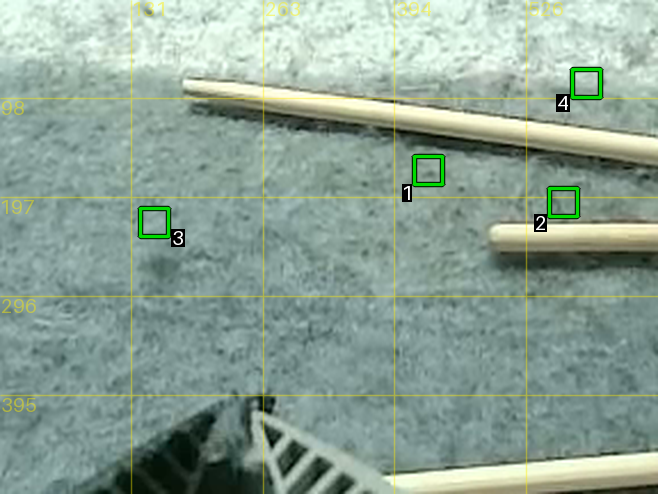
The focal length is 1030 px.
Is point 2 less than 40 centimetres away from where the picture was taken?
yep
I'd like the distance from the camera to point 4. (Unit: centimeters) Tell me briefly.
Somewhere near 23.7 centimetres.
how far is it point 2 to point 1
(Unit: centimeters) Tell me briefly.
Approximately 2.9 centimetres.
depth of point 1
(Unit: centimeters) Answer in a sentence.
Point 1 sits about 22.8 centimetres away.
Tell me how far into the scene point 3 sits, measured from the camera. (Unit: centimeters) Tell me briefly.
Somewhere near 22.8 centimetres.
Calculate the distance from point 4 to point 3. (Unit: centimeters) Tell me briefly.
Straight line: 10.2 centimetres.
